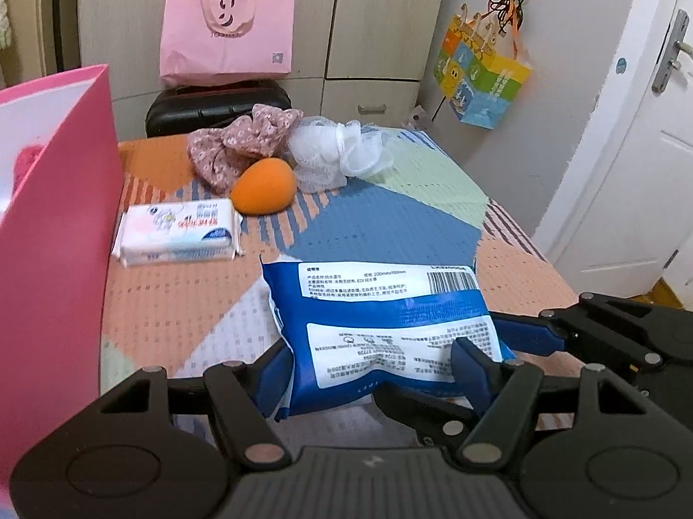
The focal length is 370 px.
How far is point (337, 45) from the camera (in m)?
0.94
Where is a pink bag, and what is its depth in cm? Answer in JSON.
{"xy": [227, 30], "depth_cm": 68.1}
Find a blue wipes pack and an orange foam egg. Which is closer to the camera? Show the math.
Blue wipes pack: pixel (359, 326), depth ≈ 16.0 cm
Orange foam egg: pixel (266, 189), depth ≈ 25.4 cm
Depths: 16.0 < 25.4
Closer: blue wipes pack
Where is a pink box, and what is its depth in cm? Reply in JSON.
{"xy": [56, 223], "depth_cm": 12.3}
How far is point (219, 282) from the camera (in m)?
0.22
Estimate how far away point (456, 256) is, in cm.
27.6
